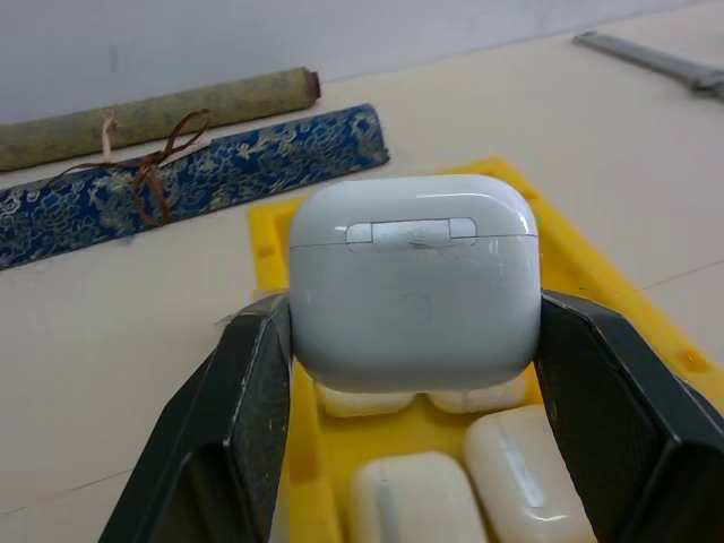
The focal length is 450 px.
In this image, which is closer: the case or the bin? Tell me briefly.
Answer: Looks like the case.
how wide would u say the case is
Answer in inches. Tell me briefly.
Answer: Close to 2.0 in.
